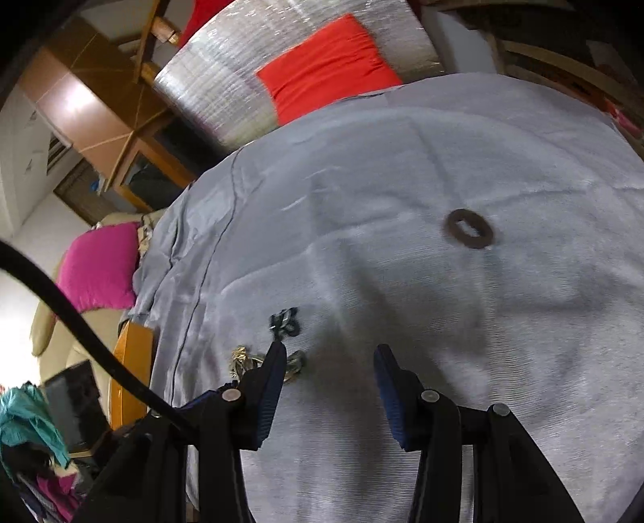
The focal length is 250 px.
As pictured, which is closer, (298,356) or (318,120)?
(298,356)

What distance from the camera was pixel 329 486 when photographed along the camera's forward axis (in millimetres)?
131

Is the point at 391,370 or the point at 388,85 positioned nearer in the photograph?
the point at 391,370

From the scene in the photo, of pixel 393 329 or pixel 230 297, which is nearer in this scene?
pixel 393 329

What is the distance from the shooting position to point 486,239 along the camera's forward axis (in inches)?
6.20

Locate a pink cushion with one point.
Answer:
(98,265)

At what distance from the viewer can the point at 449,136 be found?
0.786 ft

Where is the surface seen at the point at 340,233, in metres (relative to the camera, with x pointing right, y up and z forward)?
(0.014, 0.050, 0.251)

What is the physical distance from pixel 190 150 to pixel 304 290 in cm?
101.8

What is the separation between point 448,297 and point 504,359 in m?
0.062

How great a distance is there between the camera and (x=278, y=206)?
0.386m

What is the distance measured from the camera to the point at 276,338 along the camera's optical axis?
23.0cm

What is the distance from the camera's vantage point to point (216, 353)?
0.281 metres

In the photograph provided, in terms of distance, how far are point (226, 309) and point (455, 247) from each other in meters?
0.285

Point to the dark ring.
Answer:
[469,228]

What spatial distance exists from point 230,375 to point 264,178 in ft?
1.472

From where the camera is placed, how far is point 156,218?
80.3 cm

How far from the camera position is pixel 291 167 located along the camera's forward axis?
1.511 feet

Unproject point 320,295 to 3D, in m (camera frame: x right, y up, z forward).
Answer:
(-0.005, -0.012, 0.225)
